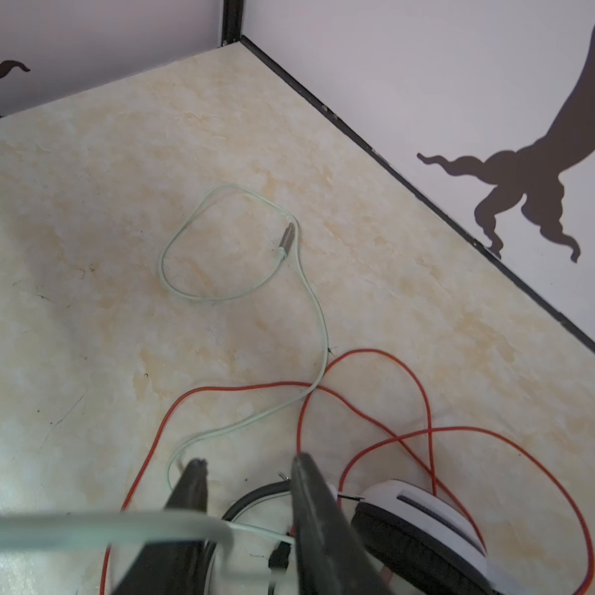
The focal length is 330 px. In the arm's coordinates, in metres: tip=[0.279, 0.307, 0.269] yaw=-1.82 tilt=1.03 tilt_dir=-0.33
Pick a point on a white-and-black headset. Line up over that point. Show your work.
White-and-black headset: pixel (420, 526)
Spot straight below the gripper: (210, 494)
Offset right in the image ≈ 0.150 m
Offset up in the image ≈ -0.021 m
Image right, in the arm's axes = (cos(yaw), sin(yaw)) = (cos(-1.82), sin(-1.82)) = (-0.247, -0.969)
Image up, in the arm's axes = (-sin(yaw), cos(yaw)) = (0.969, -0.247)
Move = offset right × image right + offset up × image up = 0.150 × (-0.247, -0.969) + (-0.021) × (0.969, -0.247) = (-0.057, -0.140) m
New position = tip + move = (0.279, 0.307) + (-0.057, -0.140) = (0.222, 0.167) m
Distance to move = √((-0.057)² + (-0.140)²) = 0.151 m
Lined up before the move (within 0.02 m)? 0.151 ≥ 0.02, so no
